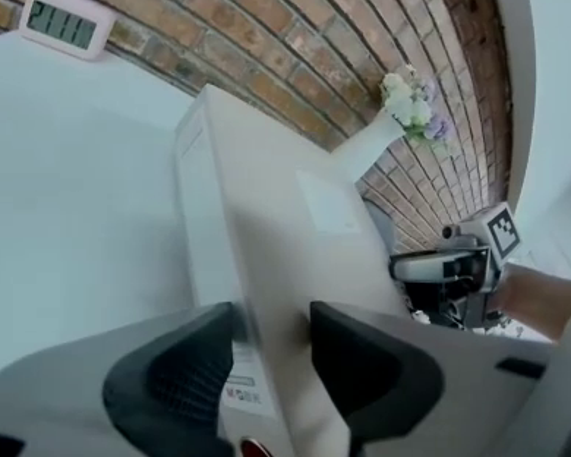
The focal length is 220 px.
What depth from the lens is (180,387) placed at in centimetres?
6.1

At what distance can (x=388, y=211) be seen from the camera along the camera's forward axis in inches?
35.93

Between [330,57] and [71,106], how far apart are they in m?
0.459

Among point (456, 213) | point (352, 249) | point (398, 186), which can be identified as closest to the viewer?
point (352, 249)

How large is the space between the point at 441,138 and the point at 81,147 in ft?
2.117

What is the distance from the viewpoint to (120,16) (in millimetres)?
212

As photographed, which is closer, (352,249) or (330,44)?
(352,249)

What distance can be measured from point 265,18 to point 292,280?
43.4 centimetres

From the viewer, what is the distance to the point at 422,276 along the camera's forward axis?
240 mm

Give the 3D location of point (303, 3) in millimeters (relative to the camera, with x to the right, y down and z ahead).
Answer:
(41, -400, 277)

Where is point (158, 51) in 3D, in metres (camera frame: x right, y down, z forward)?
(-0.229, -0.312, 0.284)

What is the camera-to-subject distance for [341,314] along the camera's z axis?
0.089 meters

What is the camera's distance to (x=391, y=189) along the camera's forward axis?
79.6 cm

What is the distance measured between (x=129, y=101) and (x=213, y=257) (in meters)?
0.291

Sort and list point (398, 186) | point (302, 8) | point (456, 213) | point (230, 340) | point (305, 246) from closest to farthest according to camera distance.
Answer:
point (230, 340) < point (305, 246) < point (302, 8) < point (398, 186) < point (456, 213)

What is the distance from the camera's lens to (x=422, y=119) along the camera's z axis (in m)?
0.377

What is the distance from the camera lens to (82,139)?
0.161 metres

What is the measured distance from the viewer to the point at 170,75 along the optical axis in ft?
1.066

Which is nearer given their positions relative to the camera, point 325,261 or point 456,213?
point 325,261

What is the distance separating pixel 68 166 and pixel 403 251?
1.551m

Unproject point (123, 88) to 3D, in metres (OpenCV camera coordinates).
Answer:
(-0.241, -0.200, 0.238)

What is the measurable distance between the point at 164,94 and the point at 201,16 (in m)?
0.155

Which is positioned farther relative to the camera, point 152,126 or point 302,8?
point 302,8
